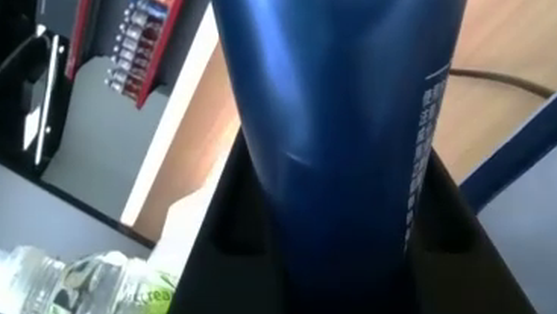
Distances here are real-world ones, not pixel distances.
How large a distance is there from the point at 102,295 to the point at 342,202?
275 millimetres

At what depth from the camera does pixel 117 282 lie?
30.7 centimetres

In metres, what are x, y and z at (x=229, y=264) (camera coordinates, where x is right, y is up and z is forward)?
(-0.007, -0.016, 0.078)

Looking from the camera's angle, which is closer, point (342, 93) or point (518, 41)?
point (342, 93)

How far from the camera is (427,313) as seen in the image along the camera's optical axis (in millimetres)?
71

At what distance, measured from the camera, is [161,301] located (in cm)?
32.0

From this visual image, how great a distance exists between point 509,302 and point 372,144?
0.033 m

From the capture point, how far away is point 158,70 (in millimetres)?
2193

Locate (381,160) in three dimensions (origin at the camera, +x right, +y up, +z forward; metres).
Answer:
(0.013, 0.000, 0.063)

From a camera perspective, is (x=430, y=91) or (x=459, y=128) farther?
(x=459, y=128)

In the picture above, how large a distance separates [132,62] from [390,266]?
2214mm

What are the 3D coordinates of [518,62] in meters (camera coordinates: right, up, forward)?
(0.141, 0.055, 0.285)

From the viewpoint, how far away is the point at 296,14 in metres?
0.051

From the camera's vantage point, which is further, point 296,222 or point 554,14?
point 554,14

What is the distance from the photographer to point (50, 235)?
68.2 cm

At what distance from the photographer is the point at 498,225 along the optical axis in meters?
0.153

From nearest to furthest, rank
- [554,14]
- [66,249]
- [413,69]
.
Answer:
[413,69] < [554,14] < [66,249]

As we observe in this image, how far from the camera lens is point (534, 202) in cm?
14.2

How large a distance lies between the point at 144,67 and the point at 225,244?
7.164 ft

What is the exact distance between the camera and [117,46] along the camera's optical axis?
2.123 meters

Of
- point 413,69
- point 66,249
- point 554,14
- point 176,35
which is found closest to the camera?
point 413,69

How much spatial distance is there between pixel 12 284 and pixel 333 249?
284 millimetres

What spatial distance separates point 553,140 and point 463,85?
0.665 ft
